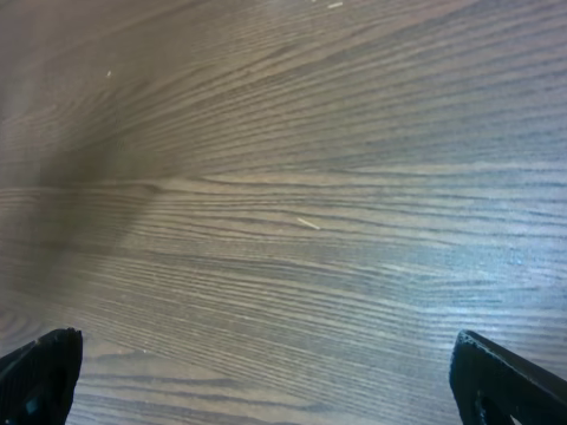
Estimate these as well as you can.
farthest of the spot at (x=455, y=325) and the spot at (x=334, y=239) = spot at (x=334, y=239)
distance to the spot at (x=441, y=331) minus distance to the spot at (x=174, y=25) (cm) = -20
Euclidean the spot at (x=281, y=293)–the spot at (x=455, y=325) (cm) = 12
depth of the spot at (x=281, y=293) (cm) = 29
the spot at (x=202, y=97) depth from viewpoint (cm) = 38
